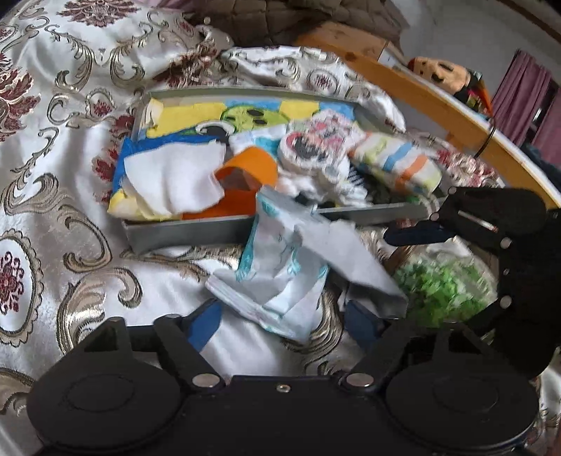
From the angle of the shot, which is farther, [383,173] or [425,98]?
[425,98]

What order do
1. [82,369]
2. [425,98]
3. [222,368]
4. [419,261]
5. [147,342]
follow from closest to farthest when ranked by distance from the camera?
1. [82,369]
2. [147,342]
3. [222,368]
4. [419,261]
5. [425,98]

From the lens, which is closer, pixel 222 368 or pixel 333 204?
pixel 222 368

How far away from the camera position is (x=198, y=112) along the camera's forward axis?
31.6 centimetres

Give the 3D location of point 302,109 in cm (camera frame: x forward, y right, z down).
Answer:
(37.5, 3.0, -20.9)

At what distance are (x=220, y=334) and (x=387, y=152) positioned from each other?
23.2 centimetres

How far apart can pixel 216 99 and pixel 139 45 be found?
186 millimetres

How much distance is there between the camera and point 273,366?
14.9 centimetres

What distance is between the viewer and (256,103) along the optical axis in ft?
1.163

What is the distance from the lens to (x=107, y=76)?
0.870 ft

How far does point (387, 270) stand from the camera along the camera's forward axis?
0.727 feet

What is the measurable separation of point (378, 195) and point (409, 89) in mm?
374

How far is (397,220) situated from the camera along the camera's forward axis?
26.3 cm

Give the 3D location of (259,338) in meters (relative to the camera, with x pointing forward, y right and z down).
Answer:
(0.155, -0.015, 0.059)

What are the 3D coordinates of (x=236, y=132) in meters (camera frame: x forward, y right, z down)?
(0.310, -0.061, -0.140)

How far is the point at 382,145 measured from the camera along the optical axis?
25.9 cm

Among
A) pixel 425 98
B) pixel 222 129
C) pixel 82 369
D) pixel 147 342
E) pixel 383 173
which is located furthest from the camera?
pixel 425 98

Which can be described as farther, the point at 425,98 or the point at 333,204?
the point at 425,98

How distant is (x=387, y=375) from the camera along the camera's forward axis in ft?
0.200

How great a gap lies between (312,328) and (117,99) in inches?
16.52

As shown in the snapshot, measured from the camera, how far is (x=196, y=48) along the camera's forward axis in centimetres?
37.6

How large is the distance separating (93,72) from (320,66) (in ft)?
1.447

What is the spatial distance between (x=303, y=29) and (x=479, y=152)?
1.780 ft
